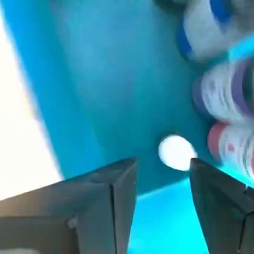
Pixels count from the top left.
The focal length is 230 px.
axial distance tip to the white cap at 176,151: 3 centimeters
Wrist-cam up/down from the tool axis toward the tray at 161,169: Down
